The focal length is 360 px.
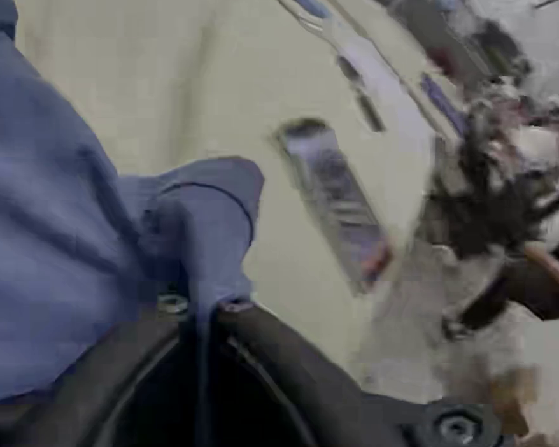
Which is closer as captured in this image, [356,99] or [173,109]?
[173,109]

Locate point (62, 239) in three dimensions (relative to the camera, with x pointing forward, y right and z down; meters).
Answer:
(0.111, -0.073, 0.009)

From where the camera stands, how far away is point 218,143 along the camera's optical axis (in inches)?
9.10

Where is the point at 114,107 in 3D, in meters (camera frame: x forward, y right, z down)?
(0.178, -0.091, -0.062)

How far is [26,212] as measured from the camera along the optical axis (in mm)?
102

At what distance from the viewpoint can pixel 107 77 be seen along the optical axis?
181 mm

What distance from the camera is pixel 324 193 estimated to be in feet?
0.98

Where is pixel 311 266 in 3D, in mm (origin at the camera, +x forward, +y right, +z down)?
(255, 22, 30)

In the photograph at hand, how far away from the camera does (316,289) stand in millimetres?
249

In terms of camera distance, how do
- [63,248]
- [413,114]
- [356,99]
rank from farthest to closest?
[413,114], [356,99], [63,248]

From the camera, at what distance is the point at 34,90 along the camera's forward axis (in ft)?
0.40

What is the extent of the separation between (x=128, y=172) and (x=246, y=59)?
0.19 metres

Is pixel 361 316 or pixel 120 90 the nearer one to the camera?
pixel 120 90

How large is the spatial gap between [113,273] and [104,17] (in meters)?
0.18

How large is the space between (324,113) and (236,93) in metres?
0.13

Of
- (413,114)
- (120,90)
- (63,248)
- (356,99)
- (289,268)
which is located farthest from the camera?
(413,114)

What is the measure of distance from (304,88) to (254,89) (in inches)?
3.57

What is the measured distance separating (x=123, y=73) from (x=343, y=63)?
0.38m

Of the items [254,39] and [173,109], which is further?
[254,39]

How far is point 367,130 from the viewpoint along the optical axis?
429 millimetres

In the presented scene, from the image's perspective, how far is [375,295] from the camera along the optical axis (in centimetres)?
29.8

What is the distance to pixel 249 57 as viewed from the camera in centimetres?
31.0

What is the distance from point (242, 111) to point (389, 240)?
18.9 centimetres
